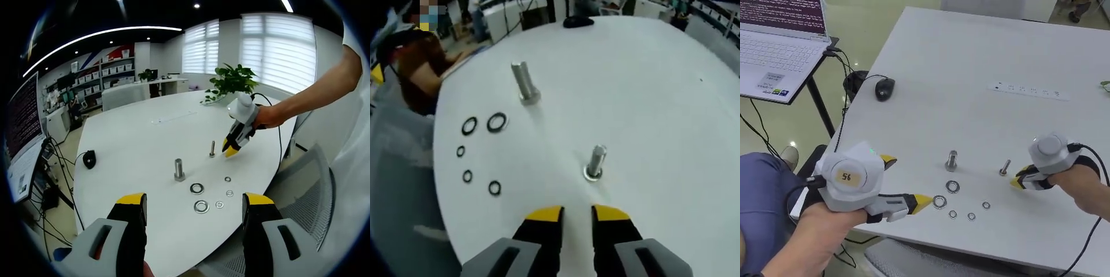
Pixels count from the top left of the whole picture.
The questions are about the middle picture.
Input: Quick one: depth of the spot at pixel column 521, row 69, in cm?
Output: 15.9
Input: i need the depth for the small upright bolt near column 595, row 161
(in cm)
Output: 11.0
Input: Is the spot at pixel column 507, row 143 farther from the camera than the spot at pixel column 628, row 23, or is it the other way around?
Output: spot at pixel column 628, row 23
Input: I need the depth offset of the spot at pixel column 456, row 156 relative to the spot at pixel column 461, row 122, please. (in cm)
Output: -3.2
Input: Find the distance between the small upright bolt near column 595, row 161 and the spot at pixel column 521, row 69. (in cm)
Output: 13.4
